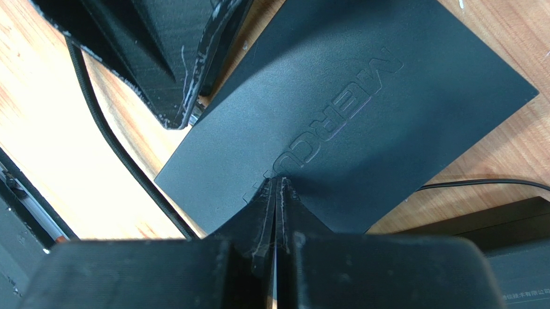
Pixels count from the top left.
Input: distance camera the black power adapter at [530, 265]
1. 14 inches
2. 8 inches
3. 5 inches
4. 3 inches
Output: 3
Input: What's the camera depth reading for the spot at pixel [103, 135]?
1. 8 inches
2. 14 inches
Output: 1
Input: In three-dimensional space, how far apart are the spot at pixel [309, 193] and the black power adapter at [530, 265]?
1. 4 inches
2. 2 inches
Output: 1
Input: camera to the spot at pixel [396, 18] distance pls
1. 5 inches
2. 9 inches
Output: 1
Input: From this vantage point, how far off is the spot at pixel [221, 22]? Round it.
Output: 4 inches
Input: Figure out whether the spot at pixel [354, 284] or the spot at pixel [264, 139] is nearer the camera.
1. the spot at pixel [354, 284]
2. the spot at pixel [264, 139]
Output: 1
Input: If I'm looking through this camera, how far away is the spot at pixel [309, 193]?
1. 6 inches
2. 13 inches
3. 19 inches
4. 9 inches
Output: 1
